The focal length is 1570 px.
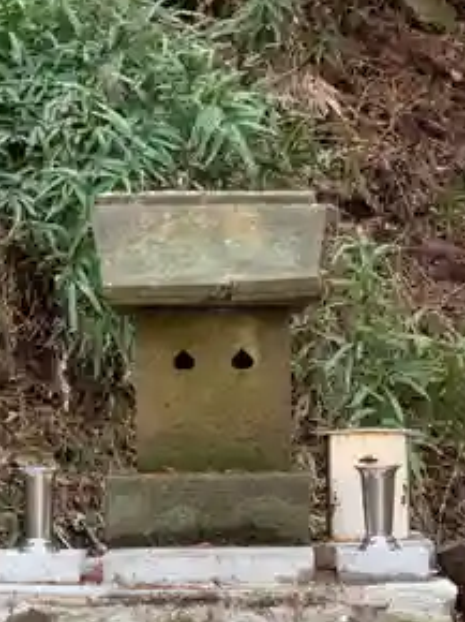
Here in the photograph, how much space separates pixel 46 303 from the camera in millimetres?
5839

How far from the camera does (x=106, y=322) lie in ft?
18.1

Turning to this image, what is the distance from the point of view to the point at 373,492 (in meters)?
3.99

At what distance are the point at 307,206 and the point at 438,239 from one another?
2.67 metres

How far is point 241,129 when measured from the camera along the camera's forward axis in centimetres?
581

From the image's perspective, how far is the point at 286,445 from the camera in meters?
4.02

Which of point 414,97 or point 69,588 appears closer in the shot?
point 69,588

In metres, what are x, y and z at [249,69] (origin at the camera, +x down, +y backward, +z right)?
(-0.99, -6.62, 0.07)

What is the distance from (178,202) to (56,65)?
6.28 feet

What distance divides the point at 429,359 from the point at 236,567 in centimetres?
202

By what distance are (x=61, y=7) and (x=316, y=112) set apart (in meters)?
1.24

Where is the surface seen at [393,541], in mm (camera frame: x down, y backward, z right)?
(585, -3974, 409)

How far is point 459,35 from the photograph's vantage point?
7453 millimetres

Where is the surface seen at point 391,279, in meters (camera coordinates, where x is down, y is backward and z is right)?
(-0.12, -6.17, 0.62)

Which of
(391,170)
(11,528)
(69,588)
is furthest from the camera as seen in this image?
(391,170)

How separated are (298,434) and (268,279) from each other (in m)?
1.69

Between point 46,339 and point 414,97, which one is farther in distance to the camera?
point 414,97

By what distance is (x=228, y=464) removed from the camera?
13.2 ft

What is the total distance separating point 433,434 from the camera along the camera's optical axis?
5.71m

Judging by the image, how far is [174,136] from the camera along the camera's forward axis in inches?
227

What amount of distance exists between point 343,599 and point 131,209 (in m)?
1.14

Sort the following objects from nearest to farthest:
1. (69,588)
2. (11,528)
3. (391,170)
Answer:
(69,588) → (11,528) → (391,170)
